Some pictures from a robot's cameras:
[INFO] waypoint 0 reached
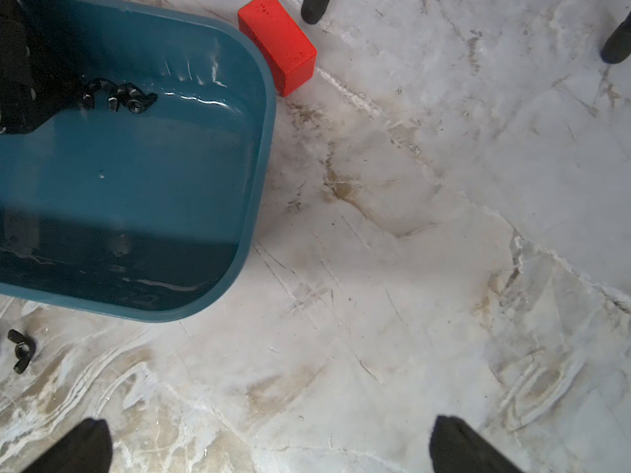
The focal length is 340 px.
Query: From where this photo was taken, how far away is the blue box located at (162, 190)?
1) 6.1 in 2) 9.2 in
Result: 2) 9.2 in
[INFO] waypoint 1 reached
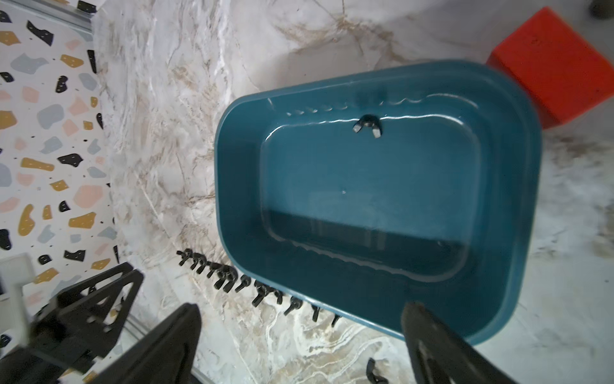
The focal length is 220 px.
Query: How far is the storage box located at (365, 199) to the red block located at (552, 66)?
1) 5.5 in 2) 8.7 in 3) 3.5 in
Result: 1) 5.5 in
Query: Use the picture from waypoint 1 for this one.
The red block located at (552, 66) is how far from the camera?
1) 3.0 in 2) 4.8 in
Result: 2) 4.8 in
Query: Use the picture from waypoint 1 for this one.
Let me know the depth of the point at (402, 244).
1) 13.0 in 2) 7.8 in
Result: 2) 7.8 in
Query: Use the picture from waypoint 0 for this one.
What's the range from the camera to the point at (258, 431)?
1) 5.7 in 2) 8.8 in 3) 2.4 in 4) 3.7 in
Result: 2) 8.8 in
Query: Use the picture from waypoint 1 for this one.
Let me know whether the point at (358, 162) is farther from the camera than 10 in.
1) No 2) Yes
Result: 1) No
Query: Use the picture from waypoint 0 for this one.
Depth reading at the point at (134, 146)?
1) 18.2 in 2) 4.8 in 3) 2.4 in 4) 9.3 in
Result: 4) 9.3 in
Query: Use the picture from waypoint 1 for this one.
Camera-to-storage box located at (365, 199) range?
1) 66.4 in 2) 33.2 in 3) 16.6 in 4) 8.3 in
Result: 4) 8.3 in
